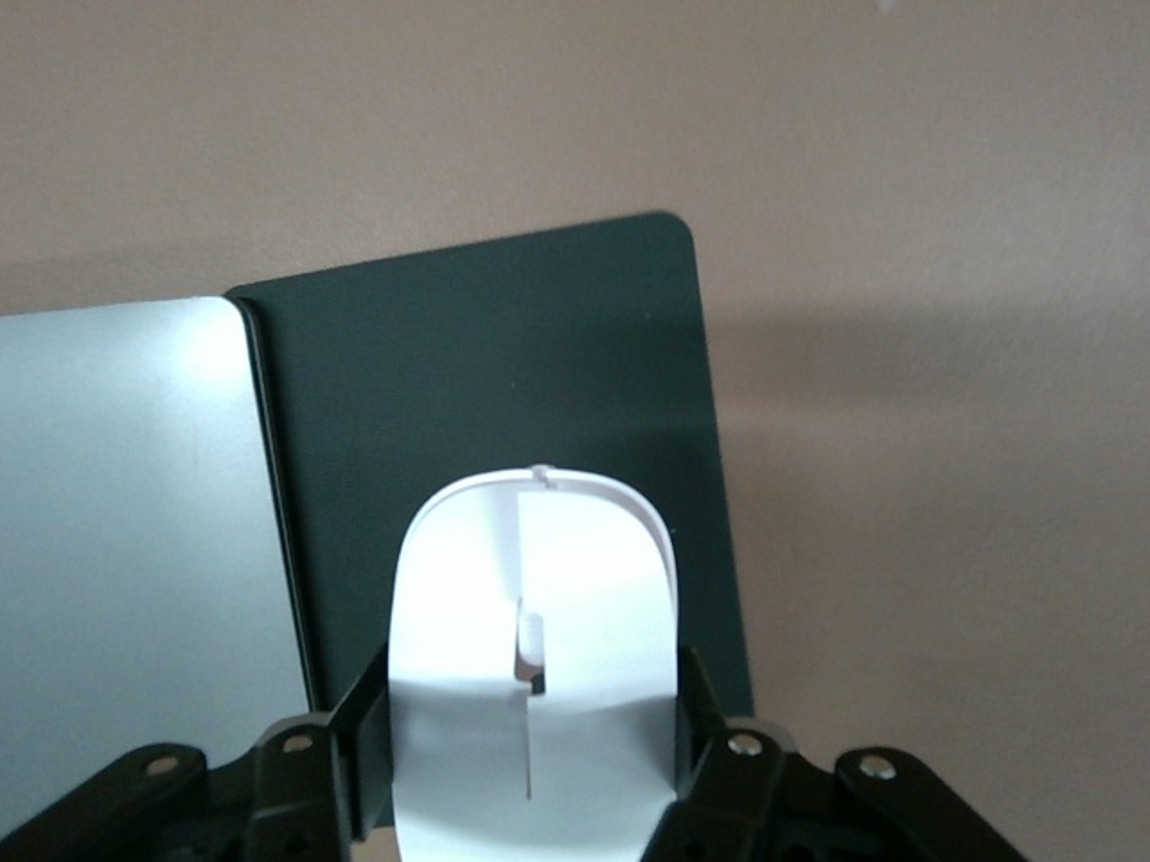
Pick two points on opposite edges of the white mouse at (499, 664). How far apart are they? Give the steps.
Physical size: about 5.3 cm
Endpoints: (390, 664), (674, 664)
Apparent size = 674 - 390 = 284 px
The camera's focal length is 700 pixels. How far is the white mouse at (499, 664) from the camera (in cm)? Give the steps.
Distance from the camera = focal length * physical size / apparent size = 700 * 5.3 / 284 = 13.1 cm
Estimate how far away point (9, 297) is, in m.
0.243
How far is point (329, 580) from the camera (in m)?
0.252
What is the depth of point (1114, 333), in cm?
22.9
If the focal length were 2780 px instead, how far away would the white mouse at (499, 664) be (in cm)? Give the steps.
Distance from the camera = focal length * physical size / apparent size = 2780 * 5.3 / 284 = 51.9 cm
